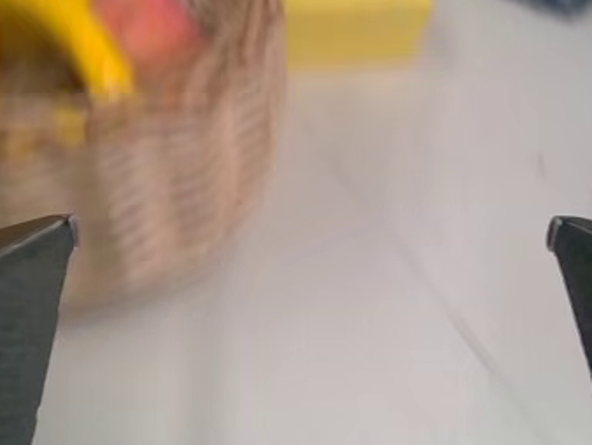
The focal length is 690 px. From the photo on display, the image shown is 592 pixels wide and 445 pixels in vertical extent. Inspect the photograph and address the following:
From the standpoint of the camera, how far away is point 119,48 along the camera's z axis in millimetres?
306

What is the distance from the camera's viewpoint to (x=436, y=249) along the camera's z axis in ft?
1.128

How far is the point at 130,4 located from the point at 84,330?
148mm

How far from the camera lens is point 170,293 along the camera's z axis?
29.8 centimetres

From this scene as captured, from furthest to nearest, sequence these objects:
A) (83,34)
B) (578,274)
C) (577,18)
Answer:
(577,18) > (83,34) > (578,274)

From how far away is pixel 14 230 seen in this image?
87mm

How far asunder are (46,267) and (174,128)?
0.439ft

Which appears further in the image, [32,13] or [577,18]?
[577,18]

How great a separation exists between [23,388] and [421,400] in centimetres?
23.2

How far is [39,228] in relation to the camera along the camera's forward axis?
88 mm

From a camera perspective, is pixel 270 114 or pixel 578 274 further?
pixel 270 114

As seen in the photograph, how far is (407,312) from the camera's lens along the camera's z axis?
31.7cm

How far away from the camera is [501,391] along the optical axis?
0.300 m

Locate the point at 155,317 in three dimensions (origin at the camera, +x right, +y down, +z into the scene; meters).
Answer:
(-0.059, 0.040, 0.291)

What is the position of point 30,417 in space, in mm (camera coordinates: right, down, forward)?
(-33, 24, 86)

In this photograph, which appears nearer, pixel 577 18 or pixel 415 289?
pixel 415 289

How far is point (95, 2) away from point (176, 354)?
0.165 m

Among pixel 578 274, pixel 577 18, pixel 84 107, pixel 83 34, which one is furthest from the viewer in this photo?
pixel 577 18

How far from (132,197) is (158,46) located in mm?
110

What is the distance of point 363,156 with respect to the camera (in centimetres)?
37.4

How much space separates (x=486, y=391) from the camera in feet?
0.981

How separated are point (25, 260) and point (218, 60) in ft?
0.548

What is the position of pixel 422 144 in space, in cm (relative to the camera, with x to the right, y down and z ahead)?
(7.1, -4.4, 39.0)
